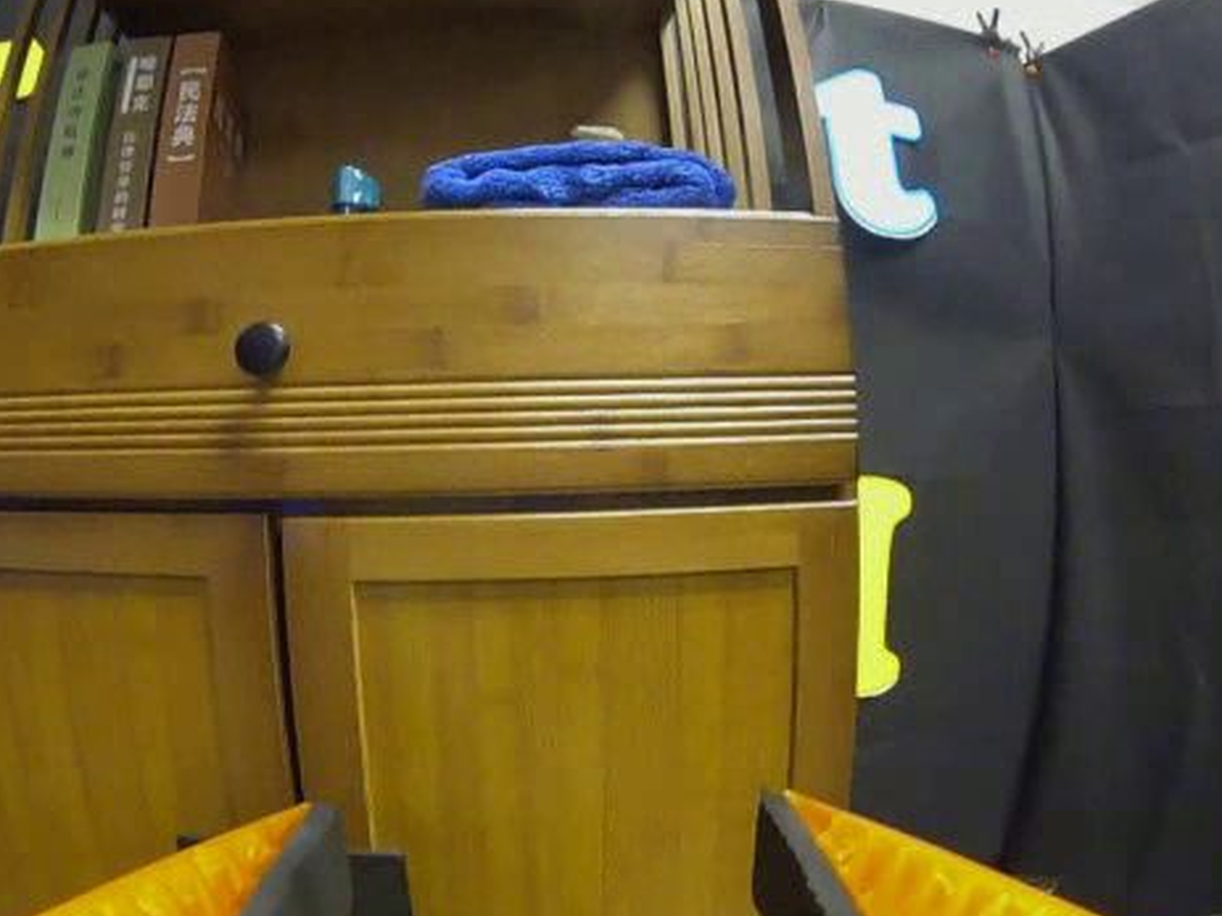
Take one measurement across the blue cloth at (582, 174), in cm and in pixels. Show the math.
True size: about 18.0 cm
Edge pixels: (426, 174), (724, 174)
Apparent size = 724 - 426 = 298 px
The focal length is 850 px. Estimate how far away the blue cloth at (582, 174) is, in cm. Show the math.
Depth = focal length * true size / apparent size = 850 * 18.0 / 298 = 51.3 cm
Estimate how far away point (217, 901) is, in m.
0.10
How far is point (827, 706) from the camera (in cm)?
38.2
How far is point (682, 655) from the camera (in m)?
0.38
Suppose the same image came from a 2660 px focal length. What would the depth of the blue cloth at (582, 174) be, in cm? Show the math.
Depth = focal length * true size / apparent size = 2660 * 18.0 / 298 = 160.7 cm
